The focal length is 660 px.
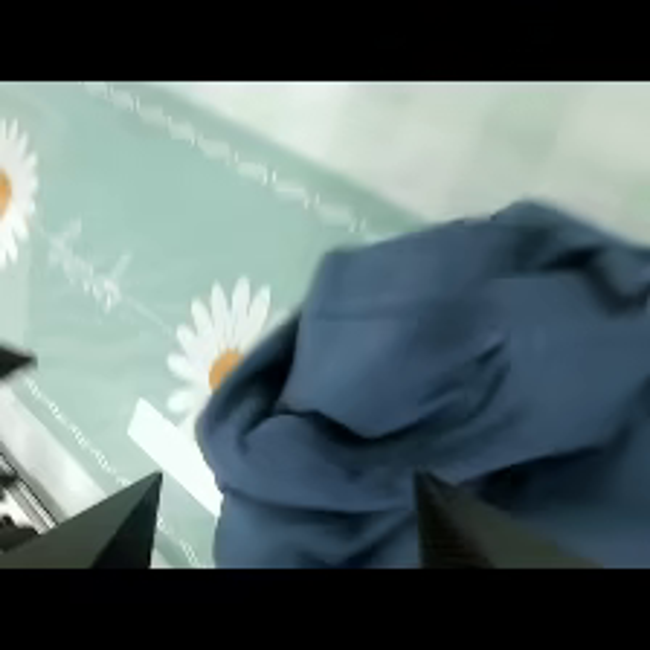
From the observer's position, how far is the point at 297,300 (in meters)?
0.38

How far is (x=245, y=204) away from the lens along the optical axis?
1.325 feet

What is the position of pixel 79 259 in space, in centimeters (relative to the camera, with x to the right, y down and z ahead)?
(-15.7, -7.9, 51.5)

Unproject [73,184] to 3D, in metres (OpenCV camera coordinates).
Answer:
(-0.162, -0.138, 0.518)

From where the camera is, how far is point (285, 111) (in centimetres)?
38.3

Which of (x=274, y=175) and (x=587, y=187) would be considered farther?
(x=274, y=175)

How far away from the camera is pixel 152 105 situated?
457mm

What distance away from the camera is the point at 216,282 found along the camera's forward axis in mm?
421

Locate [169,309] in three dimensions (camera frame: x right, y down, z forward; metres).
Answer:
(-0.076, -0.035, 0.449)

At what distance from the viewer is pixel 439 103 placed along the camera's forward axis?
0.32m

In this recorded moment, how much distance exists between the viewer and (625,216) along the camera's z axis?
0.27 m

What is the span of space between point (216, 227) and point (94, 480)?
0.726 ft

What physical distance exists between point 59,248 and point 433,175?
12.89 inches

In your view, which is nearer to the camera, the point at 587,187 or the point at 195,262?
the point at 587,187

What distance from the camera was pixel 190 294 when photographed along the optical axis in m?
0.44

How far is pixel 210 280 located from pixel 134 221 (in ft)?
0.29

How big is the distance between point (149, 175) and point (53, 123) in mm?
133

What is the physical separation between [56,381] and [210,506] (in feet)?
0.63

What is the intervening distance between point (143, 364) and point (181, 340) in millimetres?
43

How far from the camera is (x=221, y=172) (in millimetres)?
416

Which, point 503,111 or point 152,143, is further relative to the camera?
point 152,143
